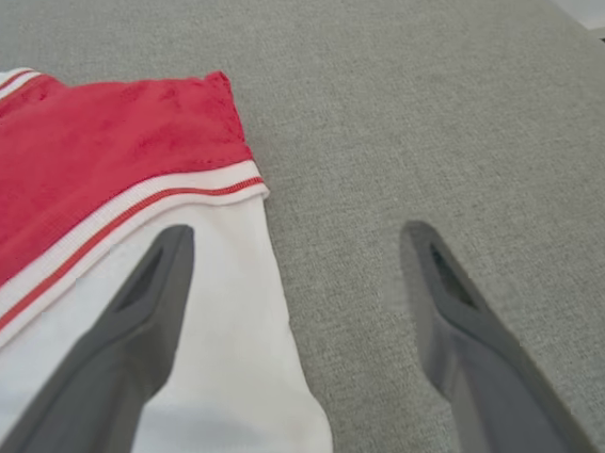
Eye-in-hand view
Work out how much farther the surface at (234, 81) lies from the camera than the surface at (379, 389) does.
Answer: 9.6 cm behind.
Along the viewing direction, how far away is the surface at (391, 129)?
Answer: Maybe 26.2 cm.
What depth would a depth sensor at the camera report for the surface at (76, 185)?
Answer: Depth: 20.2 cm.
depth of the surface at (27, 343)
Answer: I'd say 18.3 cm.
